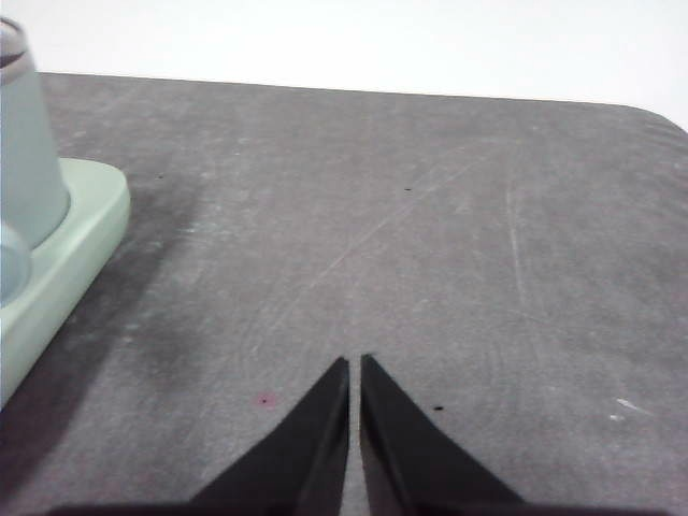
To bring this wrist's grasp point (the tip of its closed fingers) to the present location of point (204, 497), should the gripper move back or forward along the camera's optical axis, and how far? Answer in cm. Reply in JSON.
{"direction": "back", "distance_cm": 5.5}

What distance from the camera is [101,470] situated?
214 mm

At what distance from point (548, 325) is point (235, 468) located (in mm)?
279

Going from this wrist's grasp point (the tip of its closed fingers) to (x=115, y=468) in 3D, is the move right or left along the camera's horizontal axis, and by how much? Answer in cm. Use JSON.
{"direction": "left", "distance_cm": 10.6}

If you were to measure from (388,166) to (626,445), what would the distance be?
0.327 m

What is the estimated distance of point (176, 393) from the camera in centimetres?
25.0

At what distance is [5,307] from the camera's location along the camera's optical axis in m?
0.208

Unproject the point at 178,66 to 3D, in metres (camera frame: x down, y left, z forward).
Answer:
(-0.262, 0.239, 0.670)

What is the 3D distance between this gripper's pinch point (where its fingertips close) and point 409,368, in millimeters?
159

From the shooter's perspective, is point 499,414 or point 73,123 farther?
point 73,123

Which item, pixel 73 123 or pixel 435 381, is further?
pixel 73 123

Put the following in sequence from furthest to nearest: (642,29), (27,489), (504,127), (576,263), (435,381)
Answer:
1. (642,29)
2. (504,127)
3. (576,263)
4. (435,381)
5. (27,489)

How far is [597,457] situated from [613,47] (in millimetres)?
620

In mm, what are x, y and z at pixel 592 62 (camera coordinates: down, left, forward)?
(-269, -333, 676)

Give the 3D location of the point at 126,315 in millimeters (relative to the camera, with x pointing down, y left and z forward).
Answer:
(36, 136, 294)

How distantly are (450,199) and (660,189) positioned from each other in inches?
8.92

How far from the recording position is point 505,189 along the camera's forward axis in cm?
46.7

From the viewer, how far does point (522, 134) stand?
58.9 centimetres

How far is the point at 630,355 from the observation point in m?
0.296

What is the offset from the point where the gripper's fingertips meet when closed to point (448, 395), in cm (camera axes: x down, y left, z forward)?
(4.5, -5.1, 13.9)

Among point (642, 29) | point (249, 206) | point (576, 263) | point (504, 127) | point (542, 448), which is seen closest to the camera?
point (542, 448)

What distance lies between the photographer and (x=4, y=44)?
0.225 meters

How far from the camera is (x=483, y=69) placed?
26.75 inches

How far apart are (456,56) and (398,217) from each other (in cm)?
36.9

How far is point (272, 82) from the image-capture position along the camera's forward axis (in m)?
0.684

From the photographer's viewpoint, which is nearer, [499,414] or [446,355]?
[499,414]

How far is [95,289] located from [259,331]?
0.112 meters
